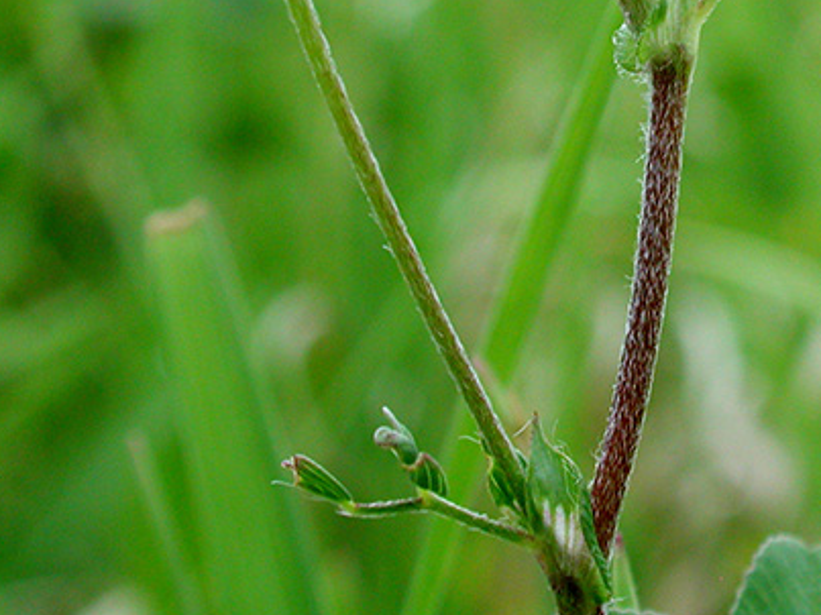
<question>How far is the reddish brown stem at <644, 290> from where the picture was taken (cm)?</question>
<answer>8.9 centimeters</answer>
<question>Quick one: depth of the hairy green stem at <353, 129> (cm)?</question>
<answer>8.6 centimeters</answer>
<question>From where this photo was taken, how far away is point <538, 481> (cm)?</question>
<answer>8.5 centimeters</answer>
